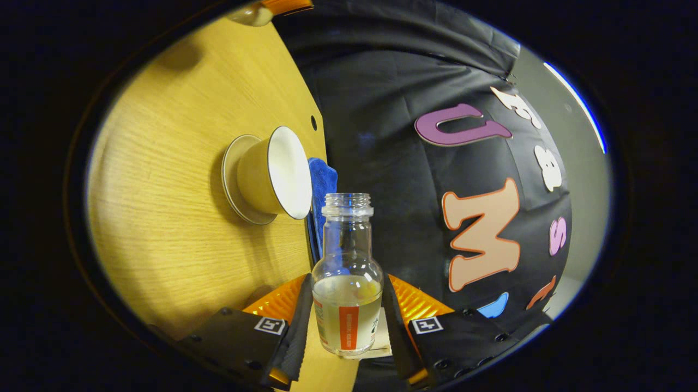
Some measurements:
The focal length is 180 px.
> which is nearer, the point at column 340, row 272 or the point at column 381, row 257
the point at column 340, row 272
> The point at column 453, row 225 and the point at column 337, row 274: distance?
roughly 0.468 m
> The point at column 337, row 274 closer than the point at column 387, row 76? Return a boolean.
true
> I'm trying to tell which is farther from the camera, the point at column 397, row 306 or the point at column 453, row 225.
the point at column 453, row 225
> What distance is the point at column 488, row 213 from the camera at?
roughly 0.421 m
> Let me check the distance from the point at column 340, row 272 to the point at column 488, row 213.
roughly 0.540 m
